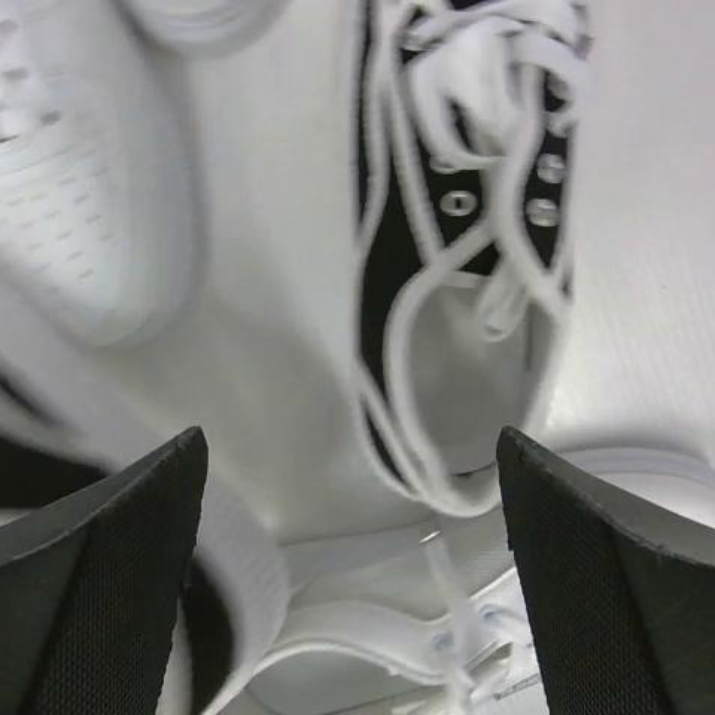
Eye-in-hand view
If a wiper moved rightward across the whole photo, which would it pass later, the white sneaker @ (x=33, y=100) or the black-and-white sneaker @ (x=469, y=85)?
the black-and-white sneaker
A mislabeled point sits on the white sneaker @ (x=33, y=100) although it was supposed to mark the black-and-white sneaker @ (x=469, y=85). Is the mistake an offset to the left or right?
left
